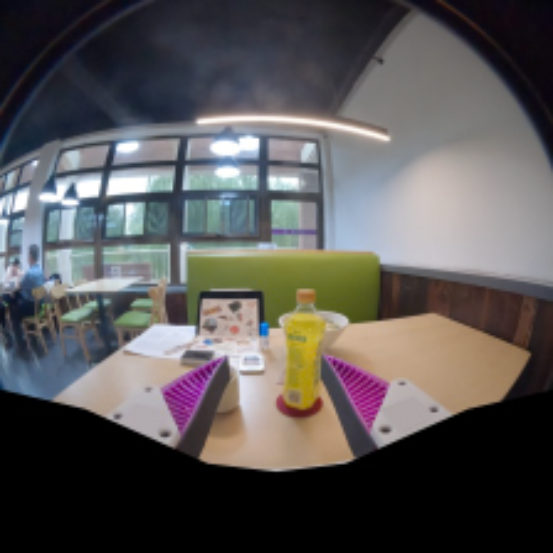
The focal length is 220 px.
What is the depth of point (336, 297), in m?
1.421
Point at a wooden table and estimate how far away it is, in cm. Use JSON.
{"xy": [420, 351], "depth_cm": 52.2}
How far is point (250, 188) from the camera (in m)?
3.139
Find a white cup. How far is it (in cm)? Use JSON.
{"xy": [230, 396], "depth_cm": 32.7}
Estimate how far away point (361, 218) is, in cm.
220.2
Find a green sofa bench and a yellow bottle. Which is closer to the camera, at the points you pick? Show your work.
Green sofa bench: at (287, 280), depth ≈ 138.7 cm
Yellow bottle: at (304, 351), depth ≈ 29.9 cm
Comparison: 29.9 < 138.7
Closer: yellow bottle
